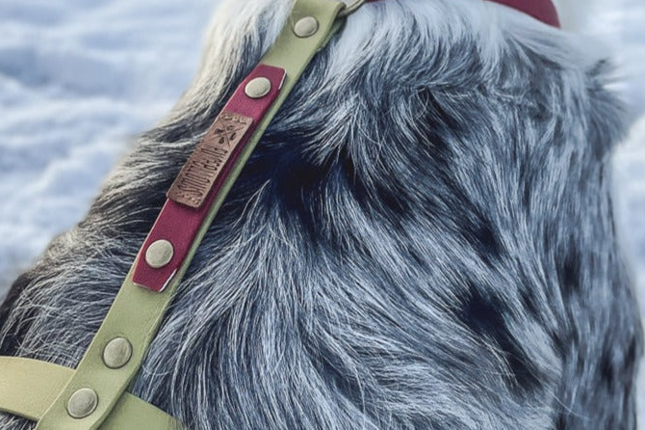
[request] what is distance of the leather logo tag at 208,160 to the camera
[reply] 21.3 in
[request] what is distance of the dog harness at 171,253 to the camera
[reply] 20.4 in
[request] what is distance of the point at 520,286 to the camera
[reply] 22.2 in
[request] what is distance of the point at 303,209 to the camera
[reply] 21.0 in
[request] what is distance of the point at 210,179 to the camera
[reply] 21.0 in
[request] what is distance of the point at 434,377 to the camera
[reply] 20.1 in
